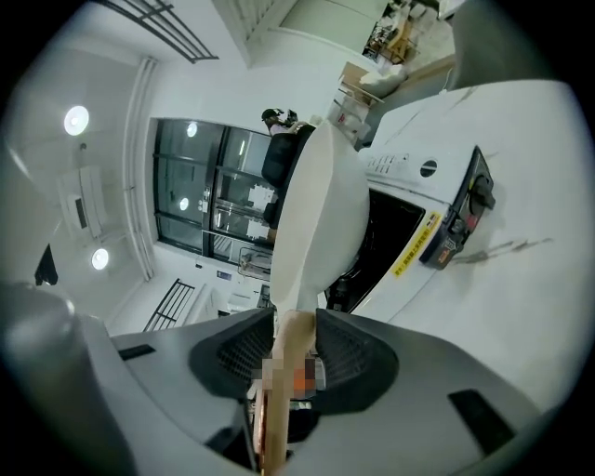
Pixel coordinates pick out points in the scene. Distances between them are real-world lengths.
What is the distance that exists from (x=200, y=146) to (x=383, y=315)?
385.6cm

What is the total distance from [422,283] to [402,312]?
2.80 inches

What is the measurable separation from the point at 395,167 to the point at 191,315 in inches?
182.31

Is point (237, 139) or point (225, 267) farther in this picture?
point (225, 267)

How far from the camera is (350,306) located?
0.631ft

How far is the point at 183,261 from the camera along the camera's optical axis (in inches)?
138.49

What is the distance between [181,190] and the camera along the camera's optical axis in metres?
2.884

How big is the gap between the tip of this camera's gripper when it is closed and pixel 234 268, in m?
4.139

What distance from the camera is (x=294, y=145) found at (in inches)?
29.75

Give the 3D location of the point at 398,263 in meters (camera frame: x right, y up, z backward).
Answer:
(0.117, -0.024, -0.136)

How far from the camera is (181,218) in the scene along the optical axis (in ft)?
10.686

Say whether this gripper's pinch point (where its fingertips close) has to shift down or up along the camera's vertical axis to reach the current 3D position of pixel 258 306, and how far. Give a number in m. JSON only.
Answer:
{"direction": "down", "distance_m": 1.941}

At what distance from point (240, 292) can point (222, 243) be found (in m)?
1.663

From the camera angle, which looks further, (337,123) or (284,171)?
(337,123)

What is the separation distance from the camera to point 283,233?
0.351 metres

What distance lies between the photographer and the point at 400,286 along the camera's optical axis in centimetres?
13.5

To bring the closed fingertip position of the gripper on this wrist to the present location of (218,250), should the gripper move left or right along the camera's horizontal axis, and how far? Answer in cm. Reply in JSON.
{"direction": "left", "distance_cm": 221.1}

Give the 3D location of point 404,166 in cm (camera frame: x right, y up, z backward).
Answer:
(14.2, 9.7, -14.0)

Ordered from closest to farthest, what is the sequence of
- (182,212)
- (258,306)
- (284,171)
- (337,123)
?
(284,171), (337,123), (182,212), (258,306)

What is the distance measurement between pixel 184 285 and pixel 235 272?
6.749 ft

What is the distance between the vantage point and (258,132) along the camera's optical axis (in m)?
2.265

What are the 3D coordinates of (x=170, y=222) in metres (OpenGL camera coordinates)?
(-3.598, 0.562, -3.286)

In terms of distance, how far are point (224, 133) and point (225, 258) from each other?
10.685 ft

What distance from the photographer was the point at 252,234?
11.443 feet

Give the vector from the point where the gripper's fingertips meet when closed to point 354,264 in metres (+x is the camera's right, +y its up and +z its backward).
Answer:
(0.102, 0.017, -0.103)

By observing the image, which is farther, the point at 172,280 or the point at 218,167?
the point at 172,280

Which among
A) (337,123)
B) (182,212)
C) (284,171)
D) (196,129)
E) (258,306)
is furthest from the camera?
(258,306)
